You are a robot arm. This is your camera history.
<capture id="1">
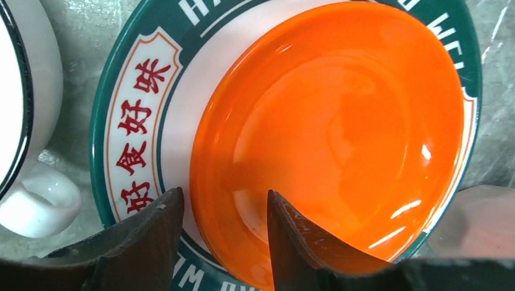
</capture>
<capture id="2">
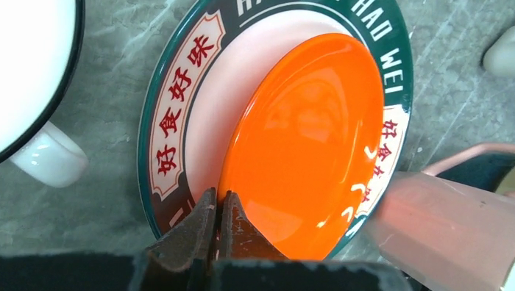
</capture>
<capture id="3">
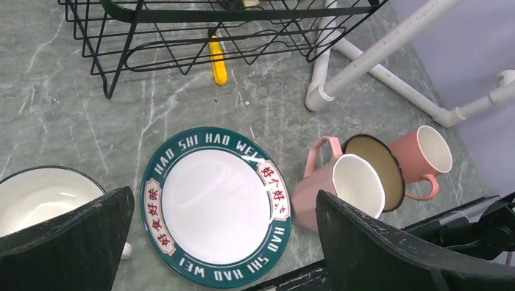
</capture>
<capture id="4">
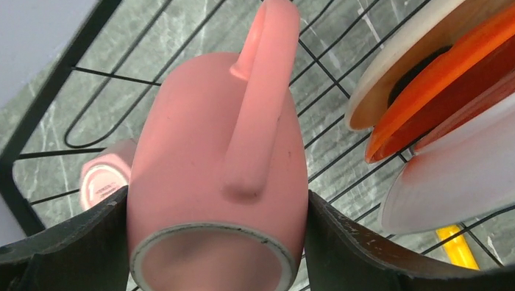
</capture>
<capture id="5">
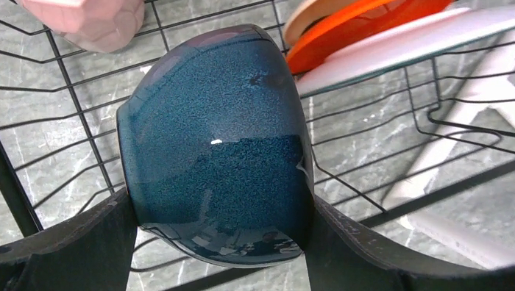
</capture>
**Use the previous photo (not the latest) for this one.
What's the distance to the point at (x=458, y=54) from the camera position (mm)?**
Estimated at 144 millimeters.

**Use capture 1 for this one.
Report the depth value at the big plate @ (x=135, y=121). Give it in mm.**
About 126 millimeters.

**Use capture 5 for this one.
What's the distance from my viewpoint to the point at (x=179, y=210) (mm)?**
Roughly 111 millimeters.

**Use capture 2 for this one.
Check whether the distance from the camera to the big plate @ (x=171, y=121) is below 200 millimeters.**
Yes

